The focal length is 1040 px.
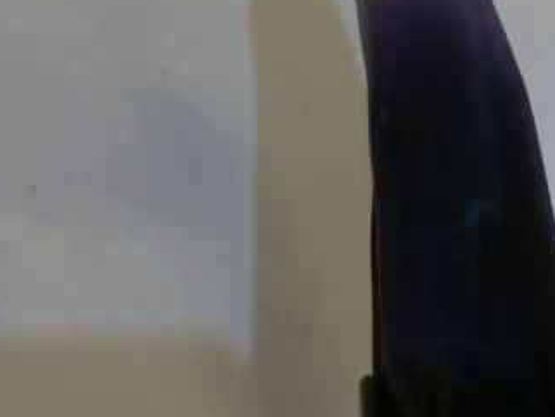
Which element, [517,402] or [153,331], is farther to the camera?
[153,331]

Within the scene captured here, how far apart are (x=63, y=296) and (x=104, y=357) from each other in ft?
0.064

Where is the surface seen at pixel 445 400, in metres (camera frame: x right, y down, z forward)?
(0.024, 0.027, 0.146)

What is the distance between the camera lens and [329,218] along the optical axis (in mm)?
280

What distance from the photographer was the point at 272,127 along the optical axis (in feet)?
0.927

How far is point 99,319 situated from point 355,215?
0.241 feet

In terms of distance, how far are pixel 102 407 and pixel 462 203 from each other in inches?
6.04

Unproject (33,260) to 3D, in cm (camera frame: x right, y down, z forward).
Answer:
(-6.5, 1.4, 27.8)

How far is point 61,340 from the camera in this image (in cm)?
27.5

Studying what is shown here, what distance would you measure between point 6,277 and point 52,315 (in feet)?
0.052

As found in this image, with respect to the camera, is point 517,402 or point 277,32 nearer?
point 517,402

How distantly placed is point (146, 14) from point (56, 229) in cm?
6.3

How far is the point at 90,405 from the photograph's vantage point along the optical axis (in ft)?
0.898

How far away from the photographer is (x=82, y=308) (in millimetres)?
276

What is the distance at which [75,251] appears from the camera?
0.278 meters

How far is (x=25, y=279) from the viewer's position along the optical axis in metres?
0.277

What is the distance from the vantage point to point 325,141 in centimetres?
28.2

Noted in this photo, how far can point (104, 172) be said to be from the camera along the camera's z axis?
28.0 centimetres

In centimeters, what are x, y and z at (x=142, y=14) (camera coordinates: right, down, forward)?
(-3.6, -5.2, 28.5)

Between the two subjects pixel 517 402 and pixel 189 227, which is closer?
pixel 517 402

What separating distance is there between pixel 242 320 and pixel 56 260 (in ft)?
0.171
